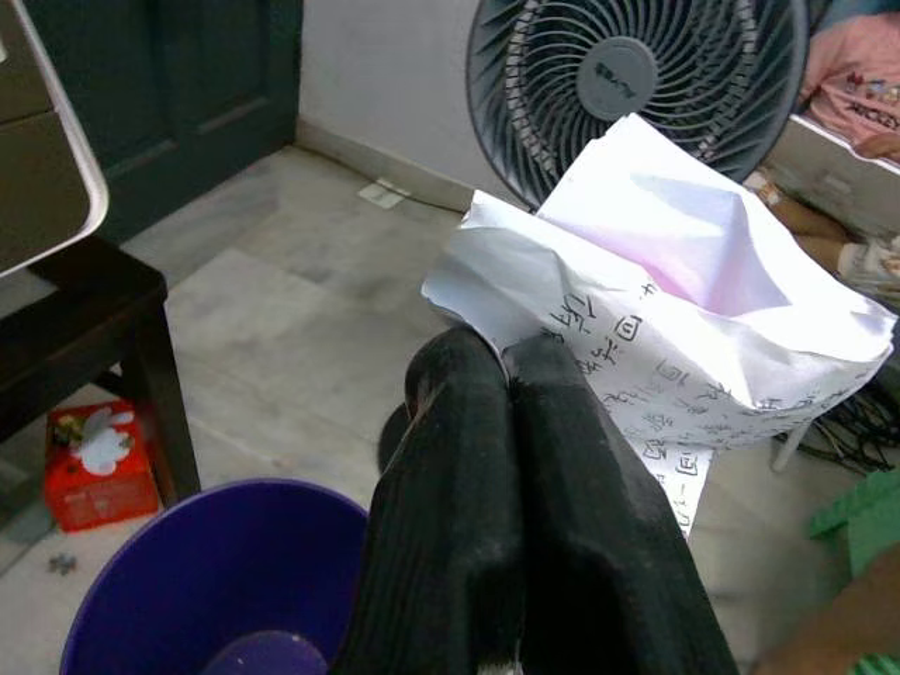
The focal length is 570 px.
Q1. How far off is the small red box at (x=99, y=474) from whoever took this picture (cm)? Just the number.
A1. 71.0

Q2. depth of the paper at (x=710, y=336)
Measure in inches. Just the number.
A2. 3.6

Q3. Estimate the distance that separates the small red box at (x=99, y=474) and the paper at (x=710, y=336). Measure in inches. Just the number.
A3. 31.5

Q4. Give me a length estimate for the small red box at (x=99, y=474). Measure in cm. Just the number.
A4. 15.5

